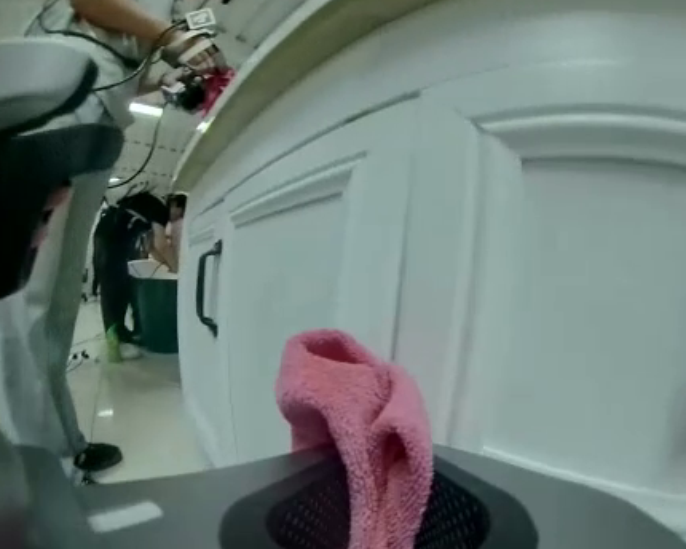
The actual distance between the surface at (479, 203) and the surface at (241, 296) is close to 24.1cm.
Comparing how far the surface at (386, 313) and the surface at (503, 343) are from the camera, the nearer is the surface at (503, 343).
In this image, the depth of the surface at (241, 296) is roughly 25.7cm.
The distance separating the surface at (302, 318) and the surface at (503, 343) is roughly 13.2cm.
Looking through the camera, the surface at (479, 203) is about 8.8cm away.
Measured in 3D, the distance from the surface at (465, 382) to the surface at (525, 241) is 6.2cm.
